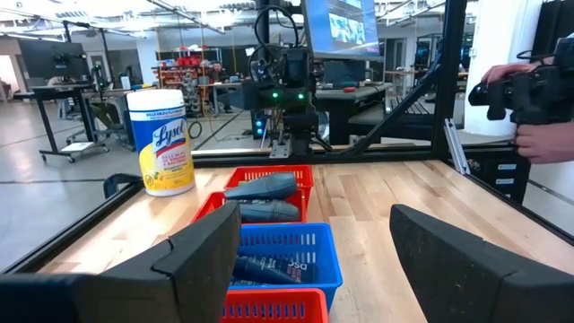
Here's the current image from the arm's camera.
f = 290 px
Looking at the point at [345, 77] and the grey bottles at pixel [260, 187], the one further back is the point at [345, 77].
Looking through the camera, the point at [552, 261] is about 34 cm away.
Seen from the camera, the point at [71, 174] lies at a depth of 300 cm.
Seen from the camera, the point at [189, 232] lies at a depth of 8 cm.
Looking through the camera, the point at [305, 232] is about 36 cm away.
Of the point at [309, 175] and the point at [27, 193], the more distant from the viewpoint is the point at [27, 193].
